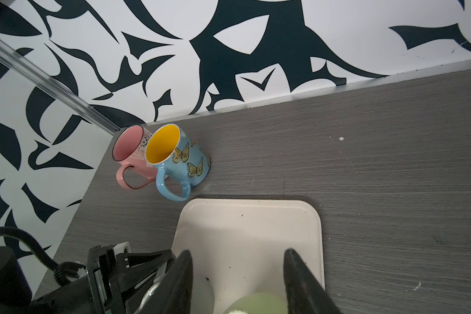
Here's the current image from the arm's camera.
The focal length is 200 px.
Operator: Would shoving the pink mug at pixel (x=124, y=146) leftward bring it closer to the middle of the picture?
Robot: no
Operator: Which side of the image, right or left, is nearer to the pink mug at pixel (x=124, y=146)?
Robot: left
